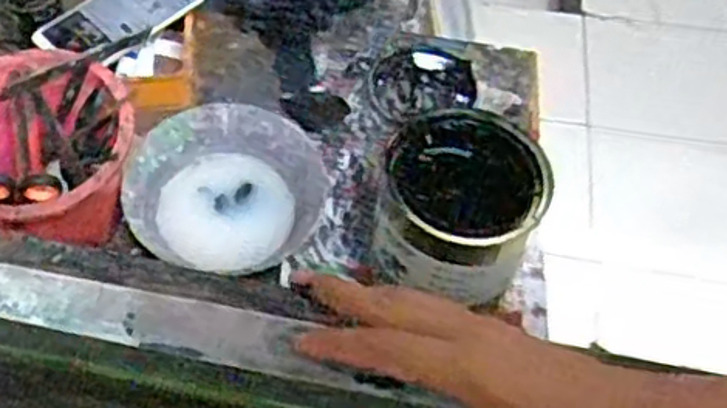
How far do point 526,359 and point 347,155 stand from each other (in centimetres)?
37.2

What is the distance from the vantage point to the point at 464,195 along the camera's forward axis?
0.602 meters

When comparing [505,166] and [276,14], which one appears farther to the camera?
[276,14]

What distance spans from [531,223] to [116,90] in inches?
12.19

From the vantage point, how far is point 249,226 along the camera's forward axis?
0.715 m

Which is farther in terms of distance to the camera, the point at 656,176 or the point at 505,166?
the point at 656,176

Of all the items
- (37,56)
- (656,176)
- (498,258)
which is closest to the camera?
(498,258)

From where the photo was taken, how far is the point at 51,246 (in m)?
0.536

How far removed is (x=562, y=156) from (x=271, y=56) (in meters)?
0.931

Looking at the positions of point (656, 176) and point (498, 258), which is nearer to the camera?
point (498, 258)

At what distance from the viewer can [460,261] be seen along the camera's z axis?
602mm

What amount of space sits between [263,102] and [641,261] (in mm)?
992

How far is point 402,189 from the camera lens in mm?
593

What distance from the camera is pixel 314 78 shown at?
823mm

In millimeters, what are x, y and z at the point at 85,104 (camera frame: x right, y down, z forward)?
(-217, -77, 655)

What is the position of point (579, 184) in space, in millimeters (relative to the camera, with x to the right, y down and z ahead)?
(367, -40, 1646)

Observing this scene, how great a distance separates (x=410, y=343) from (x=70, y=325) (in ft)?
0.597

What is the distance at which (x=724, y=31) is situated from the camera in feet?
6.485

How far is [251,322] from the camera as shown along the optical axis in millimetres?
484

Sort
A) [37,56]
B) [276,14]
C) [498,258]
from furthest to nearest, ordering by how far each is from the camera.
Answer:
1. [276,14]
2. [37,56]
3. [498,258]

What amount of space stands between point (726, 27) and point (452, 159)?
5.095ft

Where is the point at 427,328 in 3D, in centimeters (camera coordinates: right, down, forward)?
(2.8, 5.9, 44.4)

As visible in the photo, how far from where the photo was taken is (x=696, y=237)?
1.625 m
